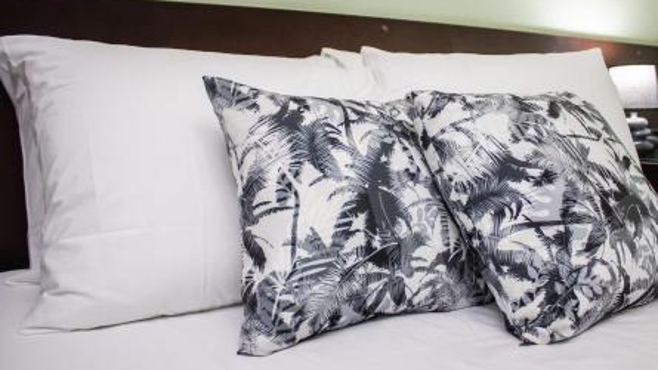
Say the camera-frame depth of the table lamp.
Approx. 257 centimetres.
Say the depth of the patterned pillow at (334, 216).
Approx. 136 centimetres.
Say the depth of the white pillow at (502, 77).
Approx. 182 centimetres.
